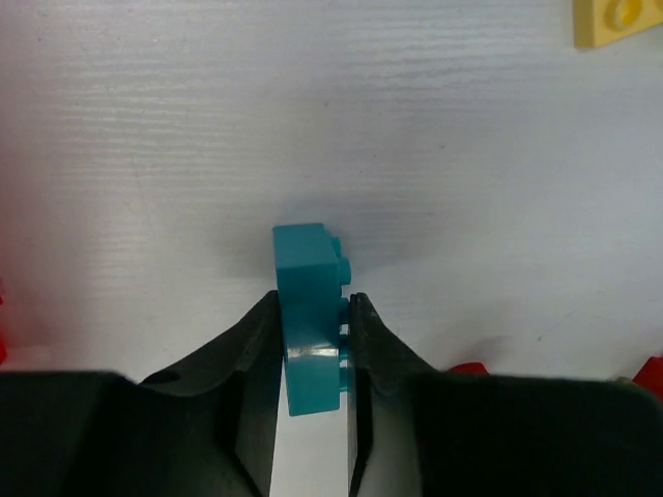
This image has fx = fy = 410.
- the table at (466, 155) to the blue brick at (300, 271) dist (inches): 3
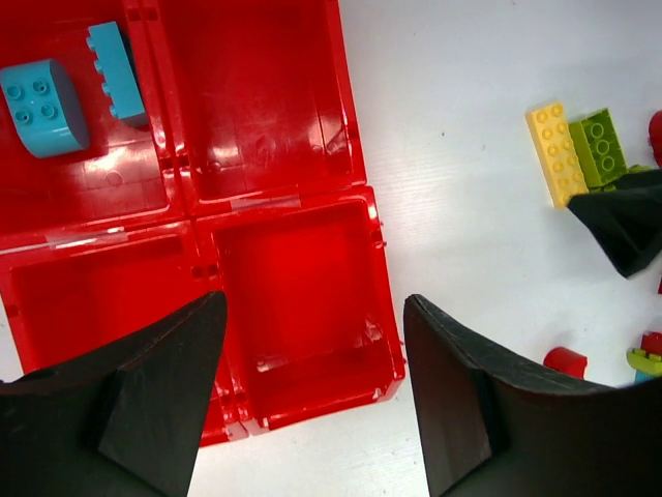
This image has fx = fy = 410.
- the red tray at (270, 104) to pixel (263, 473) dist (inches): 13
